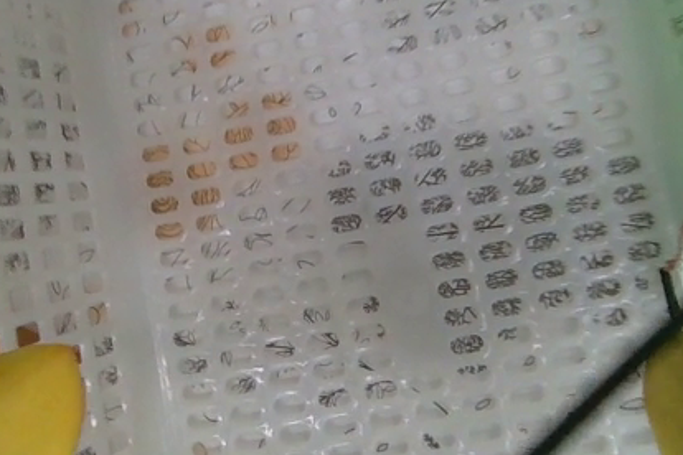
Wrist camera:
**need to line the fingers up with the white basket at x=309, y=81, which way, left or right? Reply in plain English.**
Horizontally, the white basket at x=309, y=81 is offset from the gripper to the left.

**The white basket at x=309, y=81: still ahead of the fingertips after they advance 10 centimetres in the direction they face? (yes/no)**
yes

